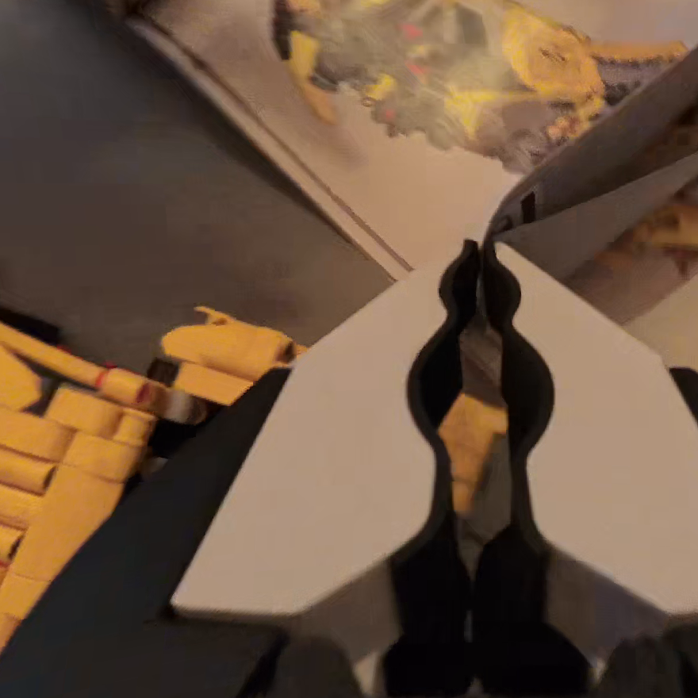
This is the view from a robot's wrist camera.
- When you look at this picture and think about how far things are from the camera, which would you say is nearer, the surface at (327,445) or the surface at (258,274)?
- The closer one is the surface at (327,445).
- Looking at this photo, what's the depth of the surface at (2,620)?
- Depth: 16.0 cm.
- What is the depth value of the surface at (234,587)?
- Its depth is about 7.2 cm.
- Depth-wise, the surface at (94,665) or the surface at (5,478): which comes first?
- I'd say the surface at (94,665).
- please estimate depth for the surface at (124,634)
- About 7.0 cm from the camera.
